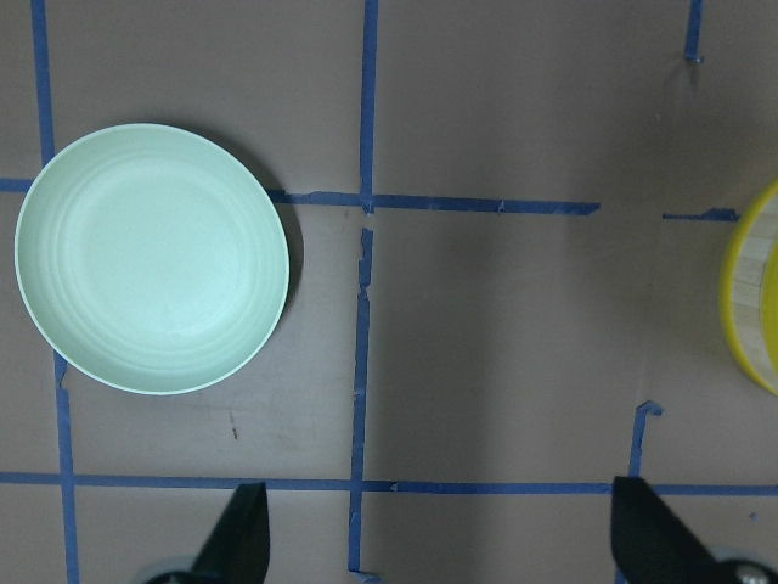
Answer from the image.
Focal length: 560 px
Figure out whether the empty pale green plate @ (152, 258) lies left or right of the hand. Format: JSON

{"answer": "left"}

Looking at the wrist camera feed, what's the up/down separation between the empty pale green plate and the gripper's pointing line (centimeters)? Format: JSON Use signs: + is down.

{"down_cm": -5.3}

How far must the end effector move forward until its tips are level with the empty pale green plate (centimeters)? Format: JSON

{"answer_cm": 28.7}

